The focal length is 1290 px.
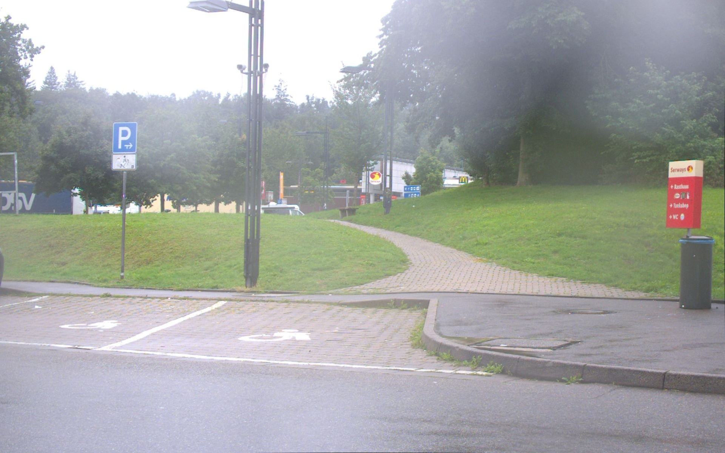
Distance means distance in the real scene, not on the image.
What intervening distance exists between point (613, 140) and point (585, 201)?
1019cm

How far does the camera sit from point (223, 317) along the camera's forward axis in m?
18.4

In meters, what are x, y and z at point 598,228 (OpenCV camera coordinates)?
(5.44, 0.15, 29.55)

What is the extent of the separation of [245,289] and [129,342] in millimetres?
7756

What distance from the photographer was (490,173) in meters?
53.8

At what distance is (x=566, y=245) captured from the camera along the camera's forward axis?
28008 mm

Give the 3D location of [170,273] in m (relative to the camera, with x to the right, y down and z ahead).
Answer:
(-3.84, 1.03, 26.23)

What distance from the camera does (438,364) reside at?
12983mm

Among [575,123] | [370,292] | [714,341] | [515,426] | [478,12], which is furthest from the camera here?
[575,123]

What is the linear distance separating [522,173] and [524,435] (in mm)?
41853

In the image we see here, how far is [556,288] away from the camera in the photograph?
68.4 feet

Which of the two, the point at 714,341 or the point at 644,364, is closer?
the point at 644,364

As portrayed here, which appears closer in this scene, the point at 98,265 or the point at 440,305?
the point at 440,305

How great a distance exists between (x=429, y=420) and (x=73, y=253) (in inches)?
847

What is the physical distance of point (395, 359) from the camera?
13.3 m

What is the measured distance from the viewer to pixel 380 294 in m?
21.3

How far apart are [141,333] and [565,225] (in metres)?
16.0

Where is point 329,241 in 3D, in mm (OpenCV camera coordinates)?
(-641, 423, 27482)

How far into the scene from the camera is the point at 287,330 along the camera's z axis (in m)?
16.6

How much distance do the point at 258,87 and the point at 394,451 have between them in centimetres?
1565

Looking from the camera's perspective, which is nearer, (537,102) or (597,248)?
(597,248)

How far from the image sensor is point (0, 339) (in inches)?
628

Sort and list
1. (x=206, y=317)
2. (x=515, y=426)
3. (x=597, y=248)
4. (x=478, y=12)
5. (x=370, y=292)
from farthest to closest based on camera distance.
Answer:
(x=478, y=12) → (x=597, y=248) → (x=370, y=292) → (x=206, y=317) → (x=515, y=426)
